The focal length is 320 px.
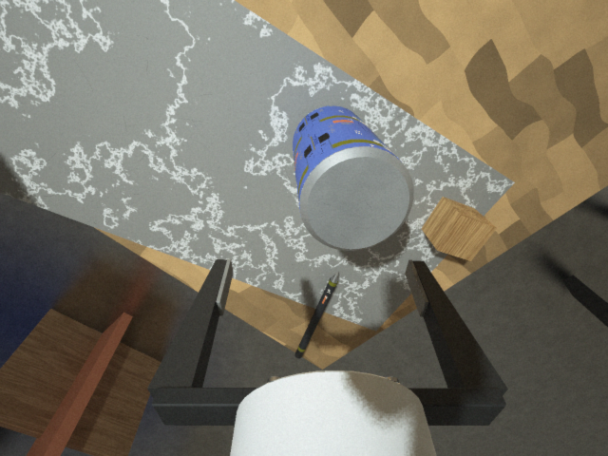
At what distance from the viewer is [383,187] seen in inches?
6.90

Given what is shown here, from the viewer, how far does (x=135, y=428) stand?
1.41 meters

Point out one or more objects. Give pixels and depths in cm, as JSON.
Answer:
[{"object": "can", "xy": [348, 180], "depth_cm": 17.2}, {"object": "cube", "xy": [457, 229], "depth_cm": 29.3}, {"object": "pen", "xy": [316, 315], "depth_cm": 38.1}]

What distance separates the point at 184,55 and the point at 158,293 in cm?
141.4

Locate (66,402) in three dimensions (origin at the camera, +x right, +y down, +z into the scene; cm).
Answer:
(-90.3, 66.2, 121.6)

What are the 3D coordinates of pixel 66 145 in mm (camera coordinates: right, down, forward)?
(-200, -69, 271)

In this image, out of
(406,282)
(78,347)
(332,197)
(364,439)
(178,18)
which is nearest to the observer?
(364,439)

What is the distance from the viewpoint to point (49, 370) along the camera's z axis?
1.31 metres

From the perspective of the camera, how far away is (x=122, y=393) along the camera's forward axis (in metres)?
1.46

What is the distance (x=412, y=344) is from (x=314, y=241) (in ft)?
5.47

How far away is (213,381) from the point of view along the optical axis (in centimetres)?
181.9

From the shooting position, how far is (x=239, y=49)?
0.24 m

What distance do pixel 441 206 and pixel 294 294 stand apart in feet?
0.61

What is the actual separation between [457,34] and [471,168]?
117 millimetres

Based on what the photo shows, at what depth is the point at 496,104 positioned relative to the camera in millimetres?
277

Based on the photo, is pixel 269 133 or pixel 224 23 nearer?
pixel 224 23

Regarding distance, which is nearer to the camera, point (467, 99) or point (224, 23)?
point (224, 23)

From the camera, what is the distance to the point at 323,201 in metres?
0.18
